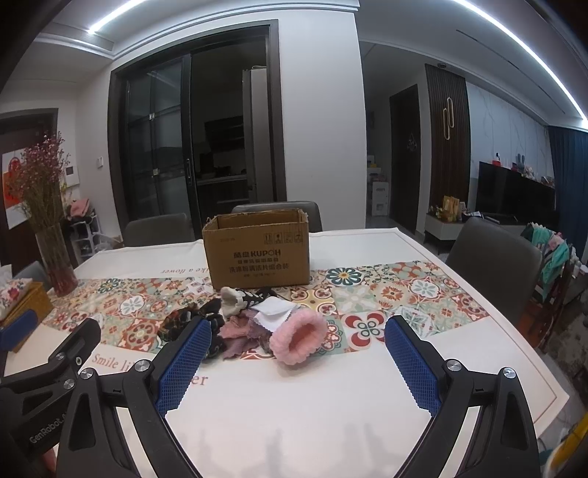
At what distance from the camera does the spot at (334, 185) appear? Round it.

Approximately 62 inches.

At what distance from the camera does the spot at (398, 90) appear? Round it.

Approximately 100 inches.

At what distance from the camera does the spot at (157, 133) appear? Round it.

Approximately 56 inches.

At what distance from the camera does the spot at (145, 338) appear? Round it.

Approximately 14 inches.

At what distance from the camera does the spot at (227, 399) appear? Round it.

Approximately 10 inches.

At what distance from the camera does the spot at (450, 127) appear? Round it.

Approximately 76 inches.

